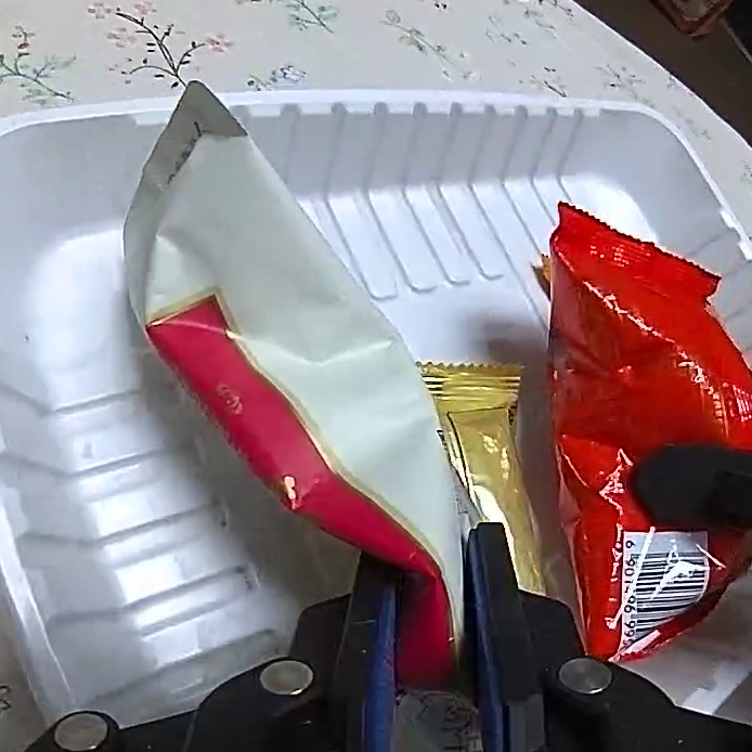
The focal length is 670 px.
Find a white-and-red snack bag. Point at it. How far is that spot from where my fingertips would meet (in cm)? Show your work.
Where the fingertips would meet: pixel (430, 552), depth ≈ 13.1 cm
White-and-red snack bag: pixel (238, 290), depth ≈ 11.4 cm
Ahead = object depth − fingertip depth = 11.4 − 13.1 = -1.7 cm
Right of the fingertips ≈ -3.4 cm
Down from the fingertips ≈ -5.0 cm
Distance = √(ahead² + right² + down²) = √((-1.7)² + (-3.4)² + (-5.0)²) = 6.3 cm
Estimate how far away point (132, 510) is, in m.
0.137
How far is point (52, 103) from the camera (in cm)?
17.2
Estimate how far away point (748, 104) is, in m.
2.034
